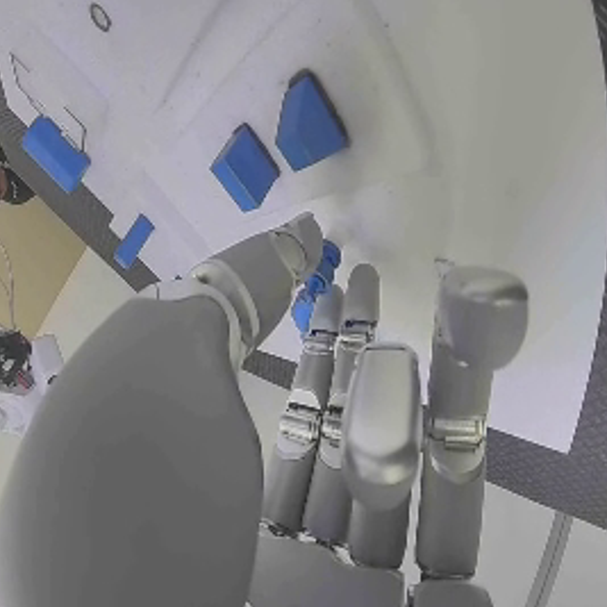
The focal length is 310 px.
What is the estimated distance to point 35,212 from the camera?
1.69 metres

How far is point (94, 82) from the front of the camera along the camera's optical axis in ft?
0.46

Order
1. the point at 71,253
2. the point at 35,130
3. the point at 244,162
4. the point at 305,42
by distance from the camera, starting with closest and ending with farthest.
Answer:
the point at 305,42, the point at 244,162, the point at 35,130, the point at 71,253

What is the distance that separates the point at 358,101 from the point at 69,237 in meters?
2.40

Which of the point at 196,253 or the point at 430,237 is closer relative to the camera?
the point at 430,237

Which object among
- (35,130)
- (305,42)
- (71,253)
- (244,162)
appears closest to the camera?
(305,42)

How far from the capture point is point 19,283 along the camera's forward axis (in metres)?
1.66

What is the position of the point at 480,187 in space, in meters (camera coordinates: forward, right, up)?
(0.089, 0.056, 0.030)

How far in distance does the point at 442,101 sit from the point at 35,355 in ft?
1.36

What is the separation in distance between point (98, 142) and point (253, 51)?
175mm

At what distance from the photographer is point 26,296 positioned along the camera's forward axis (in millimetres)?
1641

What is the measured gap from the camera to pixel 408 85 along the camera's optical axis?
0.259ft

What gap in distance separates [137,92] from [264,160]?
7.5cm

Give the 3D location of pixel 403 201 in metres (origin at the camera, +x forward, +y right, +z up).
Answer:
(0.112, 0.037, 0.030)

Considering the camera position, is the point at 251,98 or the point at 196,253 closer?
the point at 251,98

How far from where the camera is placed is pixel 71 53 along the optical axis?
0.409ft

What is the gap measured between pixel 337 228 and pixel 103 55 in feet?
0.44

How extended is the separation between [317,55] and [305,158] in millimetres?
25

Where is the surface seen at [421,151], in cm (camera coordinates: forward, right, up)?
(8.9, 3.6, 3.7)

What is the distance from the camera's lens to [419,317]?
6.05 inches

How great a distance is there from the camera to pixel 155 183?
19.6 centimetres

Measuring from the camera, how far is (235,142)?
0.11m
